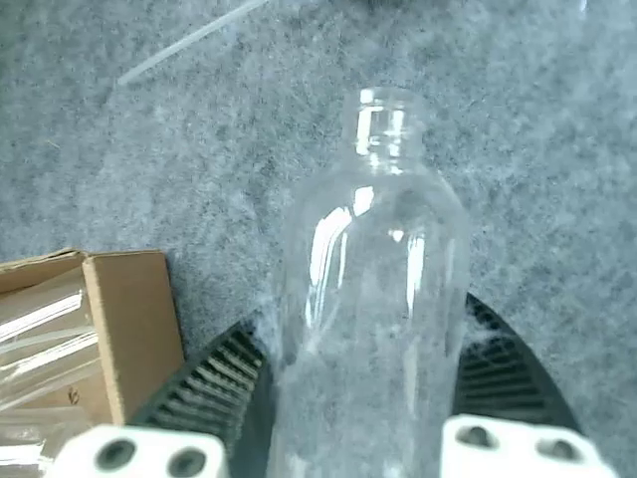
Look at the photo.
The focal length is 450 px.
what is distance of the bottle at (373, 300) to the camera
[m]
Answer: 0.107
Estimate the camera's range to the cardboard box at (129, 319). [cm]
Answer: 16.7
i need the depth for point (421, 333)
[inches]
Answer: 4.2
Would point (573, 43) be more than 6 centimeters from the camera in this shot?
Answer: yes
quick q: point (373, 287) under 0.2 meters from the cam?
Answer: yes
